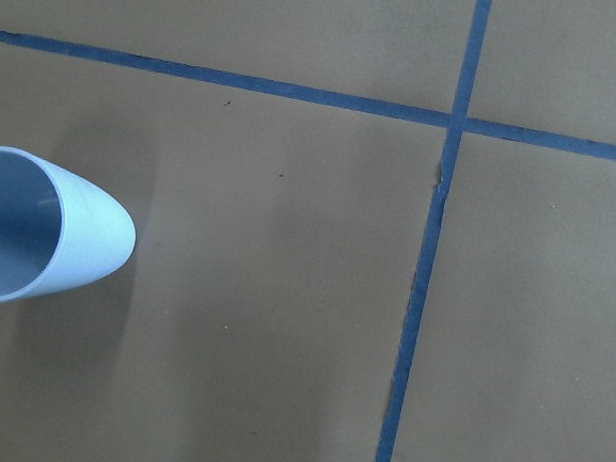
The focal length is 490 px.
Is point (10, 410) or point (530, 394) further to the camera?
point (10, 410)

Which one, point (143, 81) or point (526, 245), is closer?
point (526, 245)

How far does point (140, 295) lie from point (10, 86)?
0.607 feet

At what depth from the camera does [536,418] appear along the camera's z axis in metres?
0.314

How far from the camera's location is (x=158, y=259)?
0.346m

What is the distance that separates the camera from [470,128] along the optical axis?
0.332 metres

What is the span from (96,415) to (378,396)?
0.195m

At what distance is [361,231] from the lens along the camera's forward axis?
33.4cm

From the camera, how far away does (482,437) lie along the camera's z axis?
0.316 metres

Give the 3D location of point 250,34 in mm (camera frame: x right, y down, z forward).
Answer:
(-41, -139, 353)

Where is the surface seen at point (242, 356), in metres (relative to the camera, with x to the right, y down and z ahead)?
(-0.044, 0.086, 0.336)

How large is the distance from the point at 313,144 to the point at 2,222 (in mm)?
199

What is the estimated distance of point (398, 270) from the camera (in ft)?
1.081

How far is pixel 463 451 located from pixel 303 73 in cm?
27.6

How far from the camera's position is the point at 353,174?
33.7 cm

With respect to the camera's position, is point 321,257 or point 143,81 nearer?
point 321,257

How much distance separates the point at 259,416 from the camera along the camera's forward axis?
331 mm

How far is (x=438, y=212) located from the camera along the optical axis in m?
0.330

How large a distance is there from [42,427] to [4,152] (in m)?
0.205

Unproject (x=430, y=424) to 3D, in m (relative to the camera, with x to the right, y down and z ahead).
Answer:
(0.080, 0.126, 0.320)

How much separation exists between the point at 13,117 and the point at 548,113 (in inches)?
14.91
